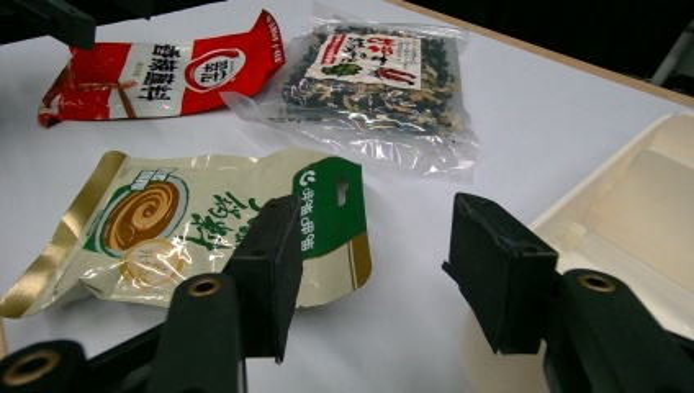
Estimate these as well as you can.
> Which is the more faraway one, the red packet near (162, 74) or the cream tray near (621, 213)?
The red packet is deeper.
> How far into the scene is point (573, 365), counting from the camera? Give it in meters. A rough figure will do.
I'd estimate 0.06 m.
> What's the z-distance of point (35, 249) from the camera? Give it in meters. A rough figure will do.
That's 0.21 m.
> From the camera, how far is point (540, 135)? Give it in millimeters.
Depth: 292 mm.
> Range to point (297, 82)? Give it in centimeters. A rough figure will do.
Point (297, 82) sits about 31 cm away.
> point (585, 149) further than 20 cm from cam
yes
